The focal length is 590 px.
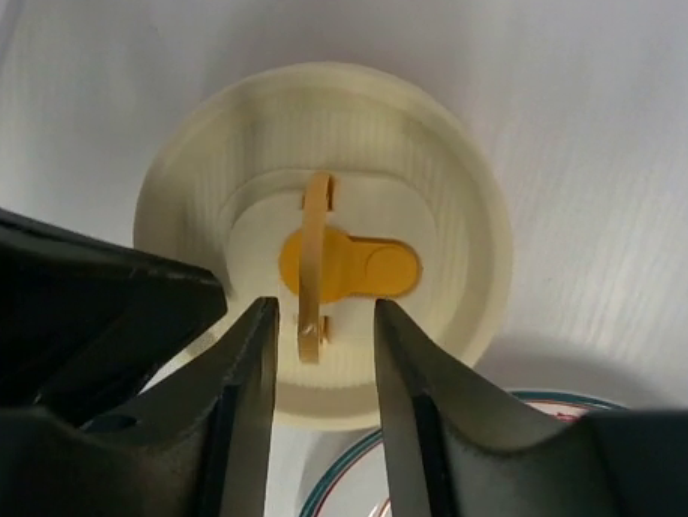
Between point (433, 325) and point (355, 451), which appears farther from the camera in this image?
point (355, 451)

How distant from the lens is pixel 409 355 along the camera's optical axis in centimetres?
10.5

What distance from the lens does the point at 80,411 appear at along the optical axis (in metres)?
0.146

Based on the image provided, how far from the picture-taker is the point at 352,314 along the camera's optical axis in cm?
18.0

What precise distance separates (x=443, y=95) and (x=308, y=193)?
0.085 metres

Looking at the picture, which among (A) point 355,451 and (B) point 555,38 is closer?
(B) point 555,38

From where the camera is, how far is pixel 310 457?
274 mm

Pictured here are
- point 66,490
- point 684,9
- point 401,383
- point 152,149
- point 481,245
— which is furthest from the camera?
point 152,149

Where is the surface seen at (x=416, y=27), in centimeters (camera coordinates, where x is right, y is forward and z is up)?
(2.6, 21.1, 8.4)

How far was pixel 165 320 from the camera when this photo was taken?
0.163 m

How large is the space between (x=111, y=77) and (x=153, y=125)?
2.4 cm

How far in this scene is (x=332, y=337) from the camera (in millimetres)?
183

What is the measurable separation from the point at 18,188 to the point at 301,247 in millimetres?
155

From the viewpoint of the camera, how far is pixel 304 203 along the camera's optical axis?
0.530 ft

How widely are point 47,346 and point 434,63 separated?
0.521 feet

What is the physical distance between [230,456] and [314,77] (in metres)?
0.109

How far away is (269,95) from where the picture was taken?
0.529 ft

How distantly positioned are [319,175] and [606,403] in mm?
149

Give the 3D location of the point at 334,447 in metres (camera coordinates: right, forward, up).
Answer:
(-0.005, 0.270, -0.085)

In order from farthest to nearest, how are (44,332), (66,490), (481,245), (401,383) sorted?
(481,245) → (44,332) → (401,383) → (66,490)

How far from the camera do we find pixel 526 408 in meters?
0.083

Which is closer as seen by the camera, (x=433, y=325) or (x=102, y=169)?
(x=433, y=325)

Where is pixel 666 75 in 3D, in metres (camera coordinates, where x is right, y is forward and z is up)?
(0.115, 0.209, 0.065)
